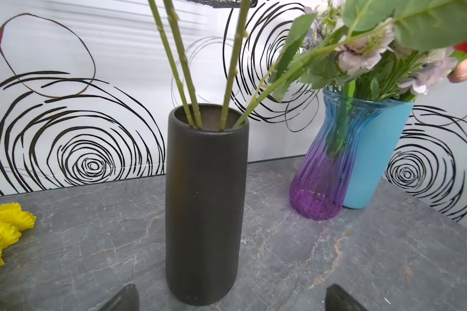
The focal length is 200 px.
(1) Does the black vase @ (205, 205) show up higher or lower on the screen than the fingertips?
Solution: Higher
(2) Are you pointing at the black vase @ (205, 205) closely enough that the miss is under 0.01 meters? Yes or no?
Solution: No
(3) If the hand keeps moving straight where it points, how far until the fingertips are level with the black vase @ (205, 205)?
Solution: 8.5 centimeters
